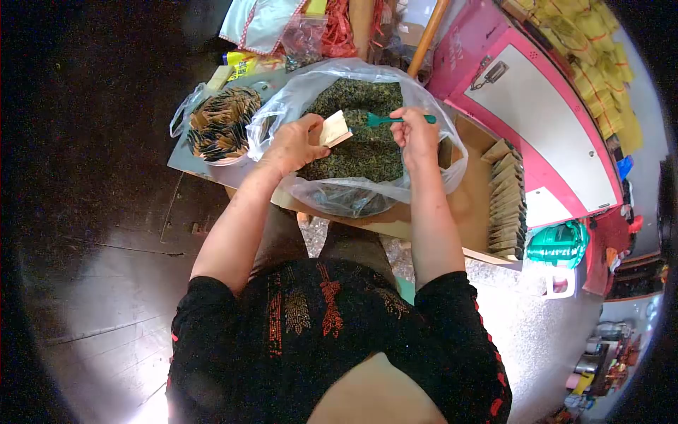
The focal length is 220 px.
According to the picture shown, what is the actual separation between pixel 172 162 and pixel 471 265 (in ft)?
4.729

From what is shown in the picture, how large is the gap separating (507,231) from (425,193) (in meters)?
0.326

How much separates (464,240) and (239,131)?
0.646 meters

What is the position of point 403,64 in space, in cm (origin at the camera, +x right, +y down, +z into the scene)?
(24.1, -59.7, 72.1)

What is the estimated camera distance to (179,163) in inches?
15.85

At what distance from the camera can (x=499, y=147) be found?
0.483 m

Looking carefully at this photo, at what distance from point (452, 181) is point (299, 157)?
0.254 metres

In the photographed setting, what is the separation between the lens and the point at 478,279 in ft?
3.580

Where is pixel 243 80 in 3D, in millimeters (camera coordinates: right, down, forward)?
(-277, -352, 466)

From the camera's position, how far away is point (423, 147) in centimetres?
29.3

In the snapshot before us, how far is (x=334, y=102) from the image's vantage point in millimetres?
409

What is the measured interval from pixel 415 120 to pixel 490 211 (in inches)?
16.42

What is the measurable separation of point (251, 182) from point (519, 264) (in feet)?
2.422

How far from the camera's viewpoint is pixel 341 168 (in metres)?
0.376

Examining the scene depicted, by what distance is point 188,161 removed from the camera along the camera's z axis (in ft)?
1.330

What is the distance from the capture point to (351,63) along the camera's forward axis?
36.4 centimetres

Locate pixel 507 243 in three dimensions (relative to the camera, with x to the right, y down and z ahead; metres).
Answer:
(0.403, 0.083, 0.423)

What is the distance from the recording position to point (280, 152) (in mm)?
294
